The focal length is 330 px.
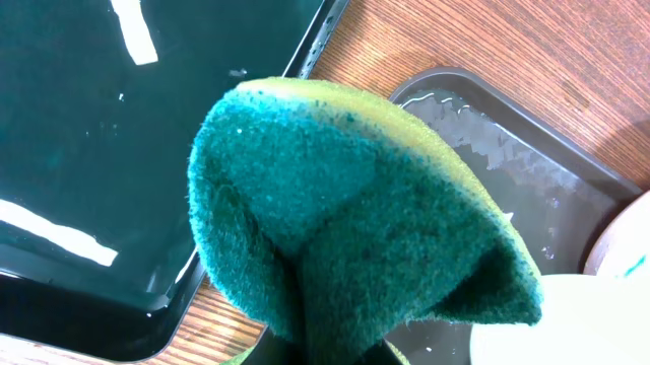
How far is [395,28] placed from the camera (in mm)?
211

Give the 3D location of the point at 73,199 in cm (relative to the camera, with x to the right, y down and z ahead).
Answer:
(-15.3, 0.9, 19.8)

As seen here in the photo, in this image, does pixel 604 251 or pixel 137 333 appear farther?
pixel 604 251

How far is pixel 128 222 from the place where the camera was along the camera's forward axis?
20.8 centimetres

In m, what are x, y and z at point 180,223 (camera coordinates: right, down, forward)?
(-0.095, 0.026, 0.215)

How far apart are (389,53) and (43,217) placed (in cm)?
23.8

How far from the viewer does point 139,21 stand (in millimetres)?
181

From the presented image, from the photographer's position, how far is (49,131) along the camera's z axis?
0.610 ft

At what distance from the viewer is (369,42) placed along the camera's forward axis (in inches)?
8.28

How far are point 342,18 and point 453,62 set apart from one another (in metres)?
0.08

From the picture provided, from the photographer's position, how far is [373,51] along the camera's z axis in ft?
0.70

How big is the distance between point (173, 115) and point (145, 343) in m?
0.14

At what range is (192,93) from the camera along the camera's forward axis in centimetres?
19.5

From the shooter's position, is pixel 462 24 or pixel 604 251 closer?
pixel 462 24

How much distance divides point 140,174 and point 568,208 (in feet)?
1.08

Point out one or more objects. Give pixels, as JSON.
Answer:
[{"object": "folded green sponge", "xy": [354, 233]}]

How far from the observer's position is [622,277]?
0.30 m
